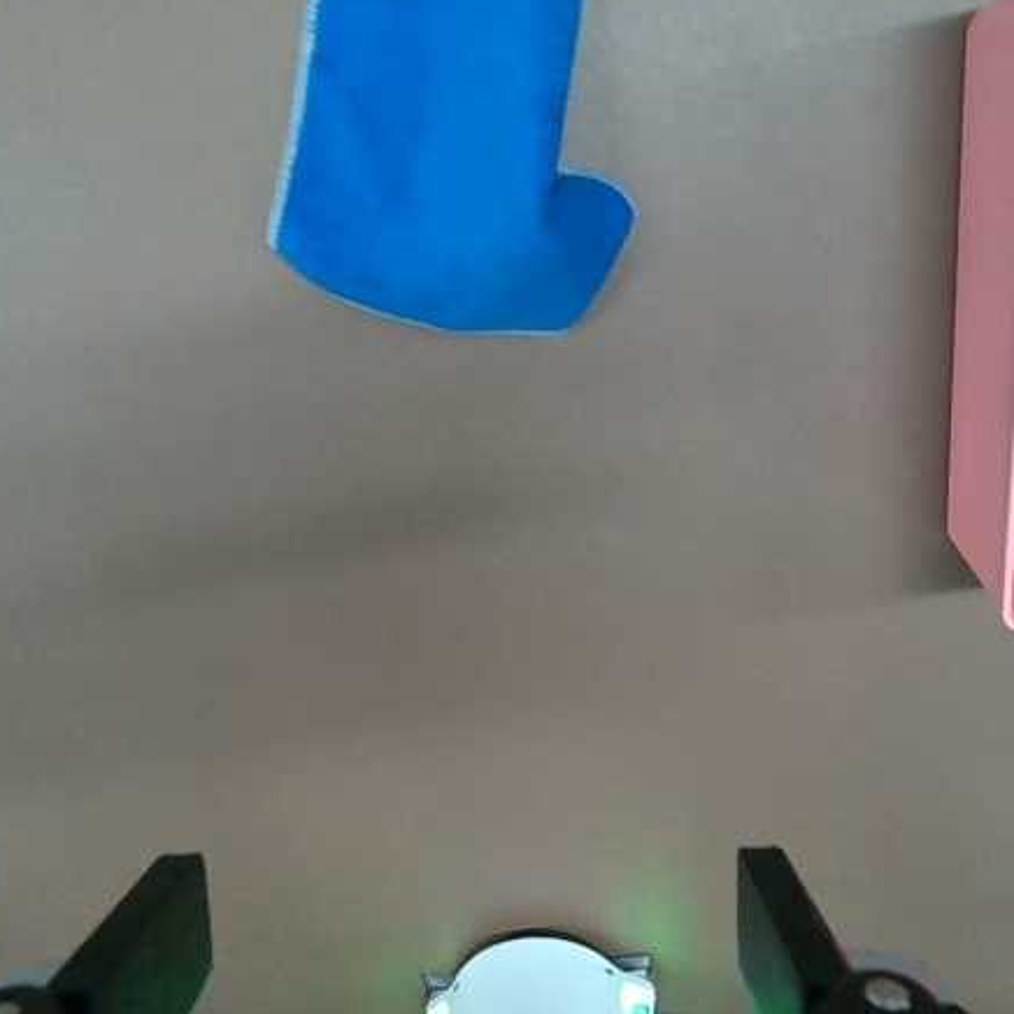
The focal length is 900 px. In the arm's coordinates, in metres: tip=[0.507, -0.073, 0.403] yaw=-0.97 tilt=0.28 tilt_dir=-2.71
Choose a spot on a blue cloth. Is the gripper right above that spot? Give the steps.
Blue cloth: pixel (429, 208)
Where the gripper would land: (543, 377)
Gap right in the picture ≈ -0.063 m
Gap up in the picture ≈ 0.097 m
Picture right, in the arm's axes = (cos(yaw), sin(yaw)) = (cos(-0.97), sin(-0.97)) = (0.565, -0.825)
Picture up, in the arm's axes = (-sin(yaw), cos(yaw)) = (0.825, 0.565)
Move = gap right · picture right + gap up · picture up = -0.063 · (0.565, -0.825) + 0.097 · (0.825, 0.565) = (0.044, 0.107) m
Goal = tip + move = (0.507, -0.073) + (0.044, 0.107) = (0.551, 0.034) m
Distance to move = √(0.044² + 0.107²) = 0.116 m
Lined up (within 0.02 m)? 0.116 ≥ 0.02, so no
